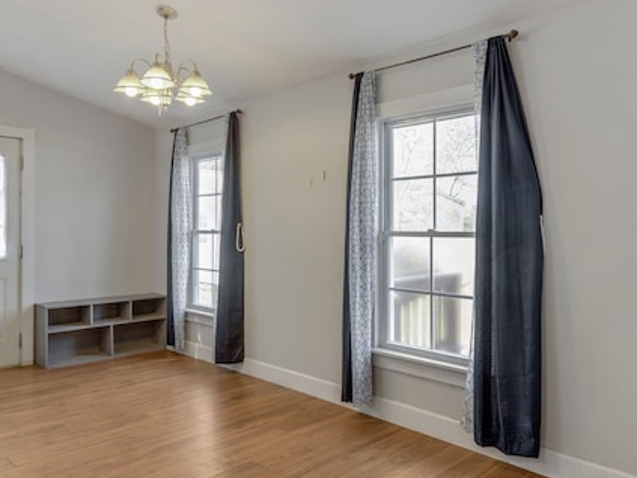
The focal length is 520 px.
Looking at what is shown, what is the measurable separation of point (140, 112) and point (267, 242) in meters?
2.17

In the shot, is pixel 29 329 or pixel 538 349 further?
pixel 29 329

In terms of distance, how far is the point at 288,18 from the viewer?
321 centimetres

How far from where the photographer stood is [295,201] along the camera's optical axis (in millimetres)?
4155

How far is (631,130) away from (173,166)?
4.19 metres

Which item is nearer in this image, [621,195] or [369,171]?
[621,195]

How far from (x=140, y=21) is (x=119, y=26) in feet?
0.71

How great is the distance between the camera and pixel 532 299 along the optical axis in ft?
8.76

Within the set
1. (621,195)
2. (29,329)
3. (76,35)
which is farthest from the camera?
(29,329)

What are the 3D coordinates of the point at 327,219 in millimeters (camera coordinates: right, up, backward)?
(72, 151, -3923)

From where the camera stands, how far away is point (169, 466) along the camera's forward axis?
113 inches

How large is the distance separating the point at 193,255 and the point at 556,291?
147 inches

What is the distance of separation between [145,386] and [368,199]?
8.05ft

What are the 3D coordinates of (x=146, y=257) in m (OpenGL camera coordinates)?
(-1.94, -0.20, -5.94)

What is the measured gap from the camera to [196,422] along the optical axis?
3526 mm

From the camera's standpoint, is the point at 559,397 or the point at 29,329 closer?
the point at 559,397

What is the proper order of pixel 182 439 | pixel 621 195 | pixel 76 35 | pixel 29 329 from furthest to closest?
pixel 29 329 > pixel 76 35 > pixel 182 439 > pixel 621 195

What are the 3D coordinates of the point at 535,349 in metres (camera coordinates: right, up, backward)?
(1.13, -0.57, -2.66)

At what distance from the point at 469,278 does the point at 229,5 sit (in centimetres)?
224

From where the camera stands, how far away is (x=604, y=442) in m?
2.51

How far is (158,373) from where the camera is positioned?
15.6ft

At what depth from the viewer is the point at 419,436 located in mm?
3243

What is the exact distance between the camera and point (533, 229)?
268cm
